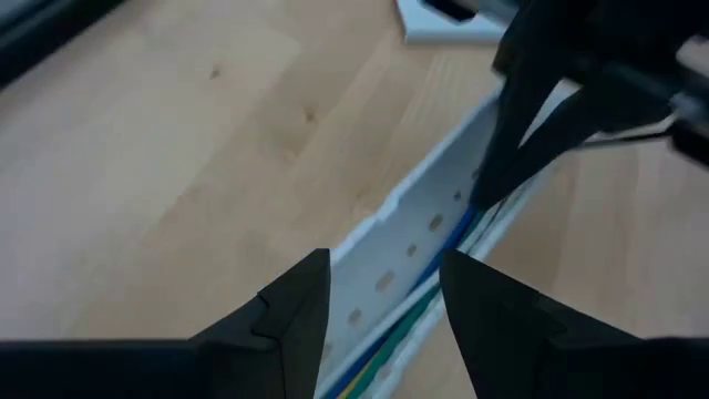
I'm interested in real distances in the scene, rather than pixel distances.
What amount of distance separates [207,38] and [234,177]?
112 mm

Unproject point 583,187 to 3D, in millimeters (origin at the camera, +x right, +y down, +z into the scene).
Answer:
(157, -10, 247)

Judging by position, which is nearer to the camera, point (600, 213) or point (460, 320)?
point (460, 320)

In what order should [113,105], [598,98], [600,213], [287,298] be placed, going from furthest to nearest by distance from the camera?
[600,213], [113,105], [598,98], [287,298]

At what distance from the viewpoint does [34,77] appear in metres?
0.21

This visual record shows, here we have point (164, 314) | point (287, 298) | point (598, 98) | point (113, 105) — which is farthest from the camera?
point (113, 105)

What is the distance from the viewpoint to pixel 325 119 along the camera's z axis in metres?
0.23

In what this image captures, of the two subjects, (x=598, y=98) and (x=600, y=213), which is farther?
(x=600, y=213)

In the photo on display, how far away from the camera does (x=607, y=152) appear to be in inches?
10.44

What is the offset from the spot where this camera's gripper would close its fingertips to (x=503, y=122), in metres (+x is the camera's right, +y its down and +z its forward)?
(0.055, -0.055, 0.049)

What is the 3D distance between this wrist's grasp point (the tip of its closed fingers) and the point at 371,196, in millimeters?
110

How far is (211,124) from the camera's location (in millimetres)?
219

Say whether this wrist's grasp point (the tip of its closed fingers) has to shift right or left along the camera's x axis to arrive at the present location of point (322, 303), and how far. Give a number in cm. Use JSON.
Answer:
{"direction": "left", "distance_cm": 1.9}

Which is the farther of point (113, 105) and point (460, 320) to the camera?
point (113, 105)

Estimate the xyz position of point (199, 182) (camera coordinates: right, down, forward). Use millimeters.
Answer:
(-89, -11, 202)

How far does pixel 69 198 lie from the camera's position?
0.609ft

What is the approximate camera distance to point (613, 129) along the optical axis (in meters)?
0.14

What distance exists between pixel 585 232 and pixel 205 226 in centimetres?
23.4

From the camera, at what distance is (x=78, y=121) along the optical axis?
20.4 cm

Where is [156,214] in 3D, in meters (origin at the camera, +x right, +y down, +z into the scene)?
(-0.107, 0.006, 0.190)

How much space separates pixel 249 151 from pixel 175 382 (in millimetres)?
192

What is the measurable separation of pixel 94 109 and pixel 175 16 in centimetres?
9.0

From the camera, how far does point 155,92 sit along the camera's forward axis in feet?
0.73

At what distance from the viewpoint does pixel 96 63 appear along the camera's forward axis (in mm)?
223

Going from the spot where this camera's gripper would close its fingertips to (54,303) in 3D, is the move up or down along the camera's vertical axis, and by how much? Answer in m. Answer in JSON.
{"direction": "down", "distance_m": 0.028}

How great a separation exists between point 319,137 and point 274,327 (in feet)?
0.59

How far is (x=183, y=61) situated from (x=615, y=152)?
0.32 meters
